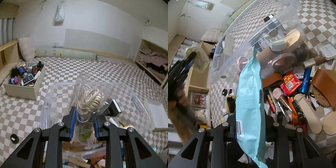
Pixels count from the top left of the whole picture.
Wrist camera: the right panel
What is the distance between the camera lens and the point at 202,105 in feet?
2.49

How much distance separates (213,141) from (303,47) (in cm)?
29.0

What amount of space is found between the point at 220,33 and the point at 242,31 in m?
0.59

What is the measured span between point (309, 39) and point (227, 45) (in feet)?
1.29

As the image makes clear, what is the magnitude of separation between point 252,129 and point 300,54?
0.849 ft

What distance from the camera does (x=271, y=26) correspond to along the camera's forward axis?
0.10 m

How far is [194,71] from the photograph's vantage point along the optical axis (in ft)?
2.92

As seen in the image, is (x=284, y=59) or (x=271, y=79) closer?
(x=284, y=59)

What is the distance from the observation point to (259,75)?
7.8 cm

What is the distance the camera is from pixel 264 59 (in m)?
0.24

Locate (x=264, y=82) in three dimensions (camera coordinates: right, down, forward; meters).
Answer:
(0.046, -0.006, 0.298)

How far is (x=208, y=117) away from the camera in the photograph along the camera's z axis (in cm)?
69.0

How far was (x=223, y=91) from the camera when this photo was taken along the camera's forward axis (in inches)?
21.94

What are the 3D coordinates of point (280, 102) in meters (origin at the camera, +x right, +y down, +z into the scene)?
(0.093, 0.060, 0.243)

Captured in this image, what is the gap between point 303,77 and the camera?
0.21 meters

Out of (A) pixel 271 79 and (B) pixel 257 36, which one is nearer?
(B) pixel 257 36

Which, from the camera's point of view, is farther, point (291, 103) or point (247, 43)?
point (291, 103)
